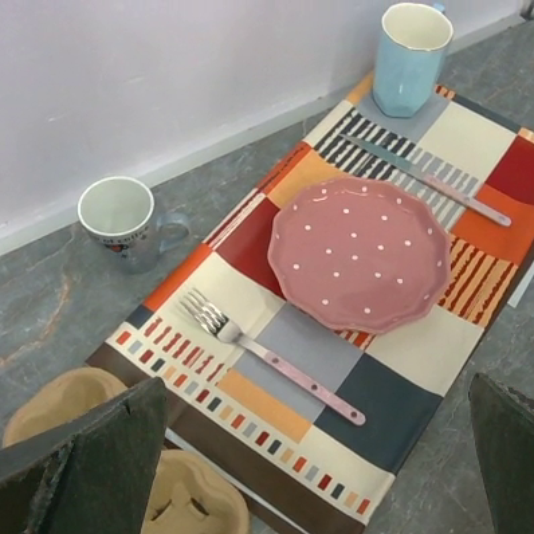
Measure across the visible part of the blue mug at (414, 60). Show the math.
Physical span ~ 7.6 cm
Opposite edges: (377, 55), (442, 65)
Apparent span = sqrt((442 - 377)**2 + (65 - 55)**2) = 66 px
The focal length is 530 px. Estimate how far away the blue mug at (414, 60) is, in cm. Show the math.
Depth = focal length * physical span / apparent span = 530 * 7.6 / 66 = 61.0 cm
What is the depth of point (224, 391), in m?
0.508
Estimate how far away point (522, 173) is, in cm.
65.2
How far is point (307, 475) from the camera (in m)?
0.481
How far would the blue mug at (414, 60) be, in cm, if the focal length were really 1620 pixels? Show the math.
Depth = focal length * physical span / apparent span = 1620 * 7.6 / 66 = 186.5 cm
